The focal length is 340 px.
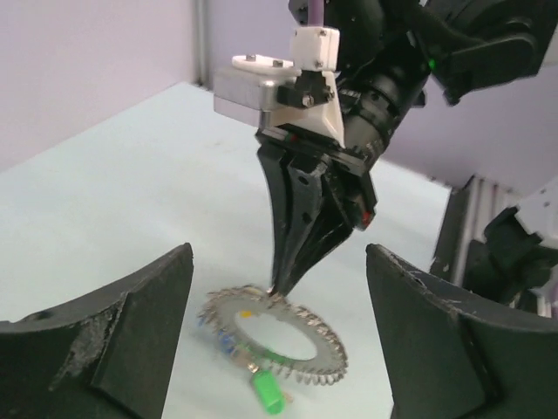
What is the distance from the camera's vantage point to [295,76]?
0.563ft

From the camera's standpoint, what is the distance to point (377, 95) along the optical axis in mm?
246

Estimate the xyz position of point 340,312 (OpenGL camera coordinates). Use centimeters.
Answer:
(8.1, -14.0, -47.4)

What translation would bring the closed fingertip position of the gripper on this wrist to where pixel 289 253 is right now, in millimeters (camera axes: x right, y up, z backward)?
(8, -14, -109)

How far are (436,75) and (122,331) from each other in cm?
24.6

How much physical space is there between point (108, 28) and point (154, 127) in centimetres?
19.2

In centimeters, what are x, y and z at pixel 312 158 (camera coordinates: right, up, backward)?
(1.9, 3.4, -21.5)

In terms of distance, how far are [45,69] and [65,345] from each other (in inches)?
25.89

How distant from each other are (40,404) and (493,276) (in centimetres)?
54.5

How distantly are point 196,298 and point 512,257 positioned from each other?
1.359ft

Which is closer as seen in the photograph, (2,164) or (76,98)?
(2,164)

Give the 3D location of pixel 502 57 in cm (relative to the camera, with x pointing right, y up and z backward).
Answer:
(14.2, 10.0, -21.7)

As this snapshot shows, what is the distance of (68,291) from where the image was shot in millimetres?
444

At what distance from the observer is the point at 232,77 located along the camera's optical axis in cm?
17.7

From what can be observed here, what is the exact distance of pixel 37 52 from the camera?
534 millimetres

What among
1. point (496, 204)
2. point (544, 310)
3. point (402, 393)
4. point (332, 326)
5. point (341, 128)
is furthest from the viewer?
point (496, 204)

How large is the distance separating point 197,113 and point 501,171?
678 millimetres

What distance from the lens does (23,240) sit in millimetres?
488

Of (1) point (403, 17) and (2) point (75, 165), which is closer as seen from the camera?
(1) point (403, 17)

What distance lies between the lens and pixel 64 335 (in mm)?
63

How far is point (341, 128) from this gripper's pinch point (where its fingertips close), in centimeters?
10.3

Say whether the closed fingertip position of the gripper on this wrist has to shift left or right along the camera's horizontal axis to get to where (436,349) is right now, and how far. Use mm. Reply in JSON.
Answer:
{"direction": "right", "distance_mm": 40}

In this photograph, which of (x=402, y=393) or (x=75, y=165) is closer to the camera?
(x=402, y=393)

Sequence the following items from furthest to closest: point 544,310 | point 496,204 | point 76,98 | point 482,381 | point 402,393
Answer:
point 496,204 > point 76,98 > point 544,310 > point 402,393 > point 482,381

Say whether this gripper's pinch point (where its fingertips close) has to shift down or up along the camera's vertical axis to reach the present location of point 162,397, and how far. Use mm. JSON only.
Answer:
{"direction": "down", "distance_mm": 45}

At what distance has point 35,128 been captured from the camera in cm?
58.1

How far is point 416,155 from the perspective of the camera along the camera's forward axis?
0.793 m
